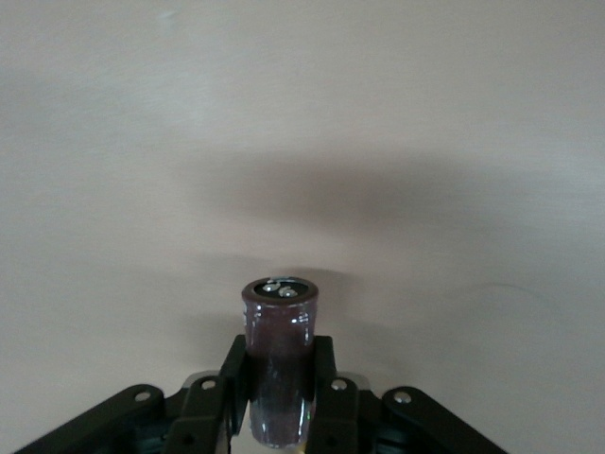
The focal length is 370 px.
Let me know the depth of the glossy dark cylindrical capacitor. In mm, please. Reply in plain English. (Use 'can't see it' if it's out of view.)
The glossy dark cylindrical capacitor is at a depth of 136 mm.

